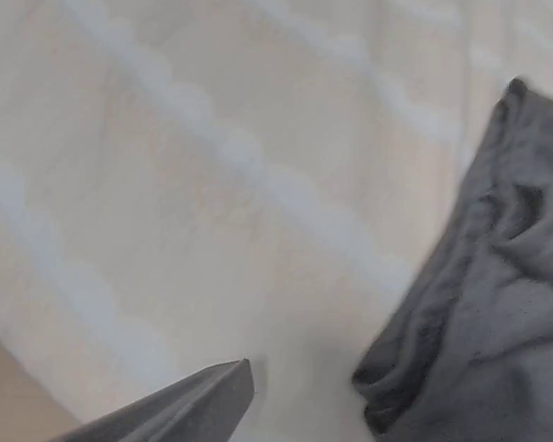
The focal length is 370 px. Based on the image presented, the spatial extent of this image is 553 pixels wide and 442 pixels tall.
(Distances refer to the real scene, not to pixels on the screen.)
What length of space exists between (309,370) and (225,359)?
0.029 meters

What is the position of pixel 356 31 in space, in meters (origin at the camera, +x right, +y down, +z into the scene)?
(0.039, -0.105, 0.187)

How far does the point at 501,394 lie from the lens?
114 mm

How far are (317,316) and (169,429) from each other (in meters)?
0.070

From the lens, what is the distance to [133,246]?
0.139m

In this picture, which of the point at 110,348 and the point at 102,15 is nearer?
the point at 110,348

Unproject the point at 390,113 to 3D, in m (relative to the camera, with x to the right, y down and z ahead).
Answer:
(0.053, -0.052, 0.167)

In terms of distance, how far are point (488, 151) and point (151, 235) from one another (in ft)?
0.514

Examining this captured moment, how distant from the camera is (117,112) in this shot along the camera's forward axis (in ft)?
0.518

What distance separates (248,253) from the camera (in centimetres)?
14.0

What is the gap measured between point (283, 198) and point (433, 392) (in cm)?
9.2

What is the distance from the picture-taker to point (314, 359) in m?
0.127

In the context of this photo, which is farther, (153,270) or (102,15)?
(102,15)

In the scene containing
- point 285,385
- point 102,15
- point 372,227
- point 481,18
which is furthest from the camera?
point 481,18

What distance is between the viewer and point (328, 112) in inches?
6.50

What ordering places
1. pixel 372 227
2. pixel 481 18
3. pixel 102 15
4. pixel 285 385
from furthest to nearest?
pixel 481 18 > pixel 102 15 > pixel 372 227 > pixel 285 385

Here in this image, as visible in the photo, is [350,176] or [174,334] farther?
[350,176]

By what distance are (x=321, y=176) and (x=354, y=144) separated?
23 mm

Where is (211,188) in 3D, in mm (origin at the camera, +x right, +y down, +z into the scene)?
(-25, -12, 148)

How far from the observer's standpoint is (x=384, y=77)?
6.93 inches

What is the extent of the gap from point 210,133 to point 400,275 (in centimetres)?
9.6

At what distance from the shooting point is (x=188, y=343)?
5.07 inches

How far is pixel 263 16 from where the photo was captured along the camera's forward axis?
0.187 metres
